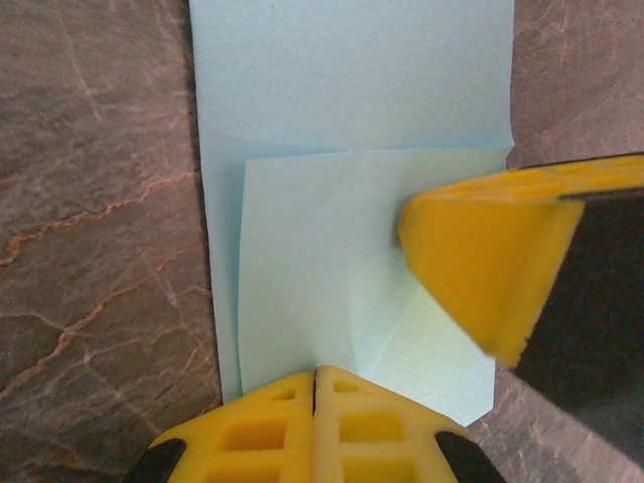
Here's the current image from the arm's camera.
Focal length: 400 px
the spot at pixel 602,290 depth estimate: 0.068 m
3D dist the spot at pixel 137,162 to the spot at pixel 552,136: 0.136 m
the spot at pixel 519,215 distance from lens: 0.072 m
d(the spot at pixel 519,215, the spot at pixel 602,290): 0.018 m
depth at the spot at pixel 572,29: 0.134 m
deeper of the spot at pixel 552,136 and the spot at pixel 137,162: the spot at pixel 552,136
